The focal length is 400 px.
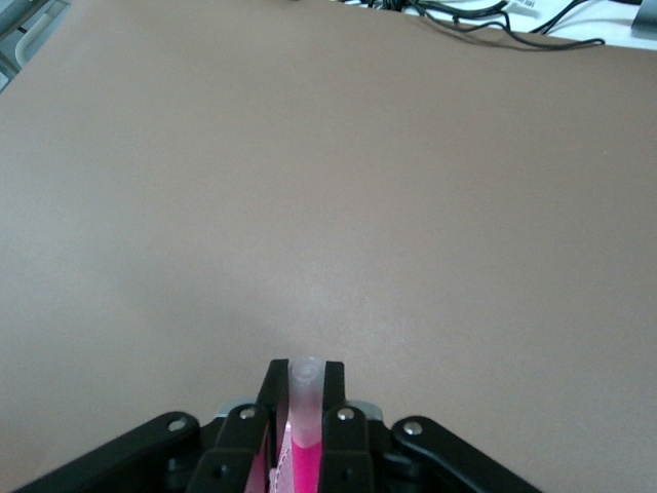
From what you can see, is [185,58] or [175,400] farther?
[185,58]

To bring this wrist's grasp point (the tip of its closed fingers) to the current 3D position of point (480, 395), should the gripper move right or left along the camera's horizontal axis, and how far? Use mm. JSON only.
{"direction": "right", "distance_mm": 107}

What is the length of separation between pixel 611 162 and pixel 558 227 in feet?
0.204

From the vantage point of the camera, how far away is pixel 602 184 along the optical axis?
0.280m

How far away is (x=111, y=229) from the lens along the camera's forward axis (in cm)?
41.7

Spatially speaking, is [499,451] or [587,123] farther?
[587,123]

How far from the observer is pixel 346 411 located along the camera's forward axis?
12.0cm

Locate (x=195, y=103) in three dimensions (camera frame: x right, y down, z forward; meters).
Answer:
(-0.154, -0.167, 0.449)

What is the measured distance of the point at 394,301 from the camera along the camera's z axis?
0.296m

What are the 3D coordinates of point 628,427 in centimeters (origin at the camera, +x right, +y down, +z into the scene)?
(17.1, 10.2, 22.7)

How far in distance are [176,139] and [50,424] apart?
30.2 centimetres

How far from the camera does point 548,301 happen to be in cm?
26.4

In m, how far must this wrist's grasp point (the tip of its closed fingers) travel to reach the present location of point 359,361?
0.129

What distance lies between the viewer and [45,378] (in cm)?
37.4

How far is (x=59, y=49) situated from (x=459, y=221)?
25.09 inches

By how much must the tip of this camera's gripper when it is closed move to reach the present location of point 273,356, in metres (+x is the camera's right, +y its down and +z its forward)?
(-0.035, 0.020, 0.146)

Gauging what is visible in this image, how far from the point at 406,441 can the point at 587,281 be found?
21.7 centimetres

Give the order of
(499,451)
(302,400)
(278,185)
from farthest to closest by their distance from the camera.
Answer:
(278,185)
(499,451)
(302,400)

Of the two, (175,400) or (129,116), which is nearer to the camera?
(175,400)

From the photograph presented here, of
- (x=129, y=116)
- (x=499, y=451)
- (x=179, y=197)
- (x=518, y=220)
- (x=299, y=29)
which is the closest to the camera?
(x=499, y=451)

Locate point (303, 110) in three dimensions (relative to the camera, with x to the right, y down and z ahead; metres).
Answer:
(-0.028, -0.139, 0.394)

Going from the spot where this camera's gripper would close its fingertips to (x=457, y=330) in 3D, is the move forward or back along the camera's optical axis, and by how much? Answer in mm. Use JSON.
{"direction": "forward", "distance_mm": 111}

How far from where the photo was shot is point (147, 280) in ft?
1.239

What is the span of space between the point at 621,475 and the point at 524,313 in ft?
0.327

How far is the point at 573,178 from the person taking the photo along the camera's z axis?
288mm

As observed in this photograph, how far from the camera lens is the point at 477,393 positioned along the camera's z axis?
0.257m

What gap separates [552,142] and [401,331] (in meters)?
0.185
